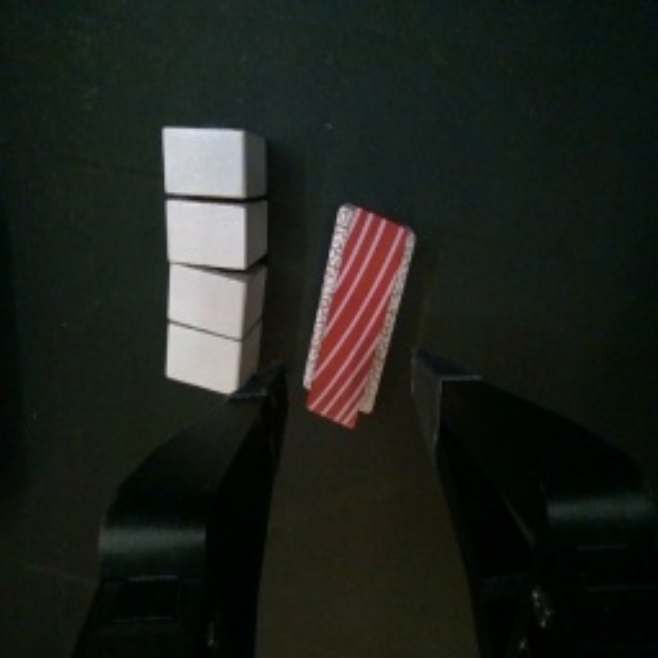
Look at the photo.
Operator: Does this frame include the desk? Answer in JSON.
Robot: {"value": true}
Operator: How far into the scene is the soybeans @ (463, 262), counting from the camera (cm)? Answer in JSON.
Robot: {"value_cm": null}
